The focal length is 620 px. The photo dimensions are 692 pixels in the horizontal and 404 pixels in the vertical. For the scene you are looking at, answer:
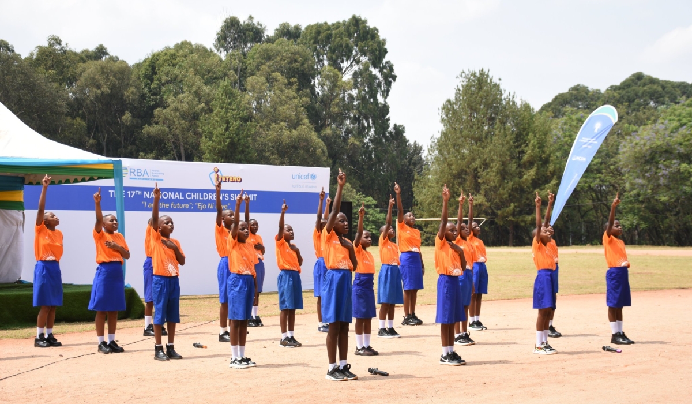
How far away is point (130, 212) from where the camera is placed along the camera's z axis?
15.8 m

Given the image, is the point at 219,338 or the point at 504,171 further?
the point at 504,171

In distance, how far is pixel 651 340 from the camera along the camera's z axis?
9.83 m

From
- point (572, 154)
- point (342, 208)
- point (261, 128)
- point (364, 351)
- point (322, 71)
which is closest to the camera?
point (364, 351)

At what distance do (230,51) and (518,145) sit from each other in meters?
28.3

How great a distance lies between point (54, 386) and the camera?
22.8ft

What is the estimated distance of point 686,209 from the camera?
1711 inches

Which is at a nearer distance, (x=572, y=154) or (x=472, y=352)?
(x=472, y=352)

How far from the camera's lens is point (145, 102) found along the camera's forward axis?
4850 centimetres

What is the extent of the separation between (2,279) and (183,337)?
6.47m

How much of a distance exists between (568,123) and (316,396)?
52175 mm

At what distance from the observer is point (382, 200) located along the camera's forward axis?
193 ft

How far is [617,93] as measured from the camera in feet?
228

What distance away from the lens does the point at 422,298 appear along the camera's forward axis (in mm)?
16344

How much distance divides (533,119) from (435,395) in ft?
151

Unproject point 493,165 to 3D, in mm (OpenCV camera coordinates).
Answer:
(11132, -2767, 47156)

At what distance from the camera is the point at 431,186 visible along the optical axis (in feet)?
169

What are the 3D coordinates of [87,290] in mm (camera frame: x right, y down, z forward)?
(-5167, 1757, 12469)

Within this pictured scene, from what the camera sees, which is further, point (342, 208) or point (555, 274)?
point (342, 208)

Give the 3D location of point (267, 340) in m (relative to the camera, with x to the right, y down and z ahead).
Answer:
(-1.26, 2.23, 10.09)

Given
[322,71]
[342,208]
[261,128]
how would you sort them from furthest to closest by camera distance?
[322,71] → [261,128] → [342,208]

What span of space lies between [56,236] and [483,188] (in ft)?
135

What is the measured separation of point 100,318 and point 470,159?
42.2 meters
